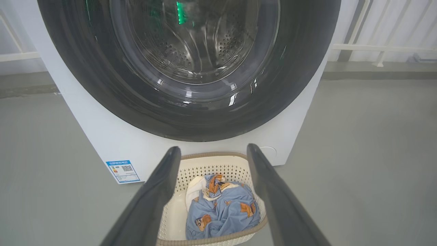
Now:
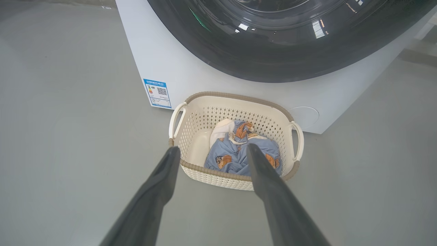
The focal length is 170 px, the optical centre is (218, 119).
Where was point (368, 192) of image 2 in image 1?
[340, 205]
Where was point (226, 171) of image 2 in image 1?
[209, 233]
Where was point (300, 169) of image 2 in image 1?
hidden
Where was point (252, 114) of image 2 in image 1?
[218, 166]
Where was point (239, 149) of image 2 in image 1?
[215, 204]
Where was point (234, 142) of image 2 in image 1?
[209, 199]
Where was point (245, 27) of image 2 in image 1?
[189, 102]
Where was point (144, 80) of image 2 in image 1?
[107, 162]
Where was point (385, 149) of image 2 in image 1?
[340, 159]
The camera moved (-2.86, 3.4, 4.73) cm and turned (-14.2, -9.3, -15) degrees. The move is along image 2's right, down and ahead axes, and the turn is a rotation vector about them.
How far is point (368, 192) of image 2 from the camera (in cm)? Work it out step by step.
Same point in image 1: (340, 205)
Lens distortion: too large to triangulate
Depth by eye ≈ 45.6 cm
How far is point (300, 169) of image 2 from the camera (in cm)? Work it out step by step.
Same point in image 1: hidden, so can't triangulate
Depth by eye ≈ 48.2 cm
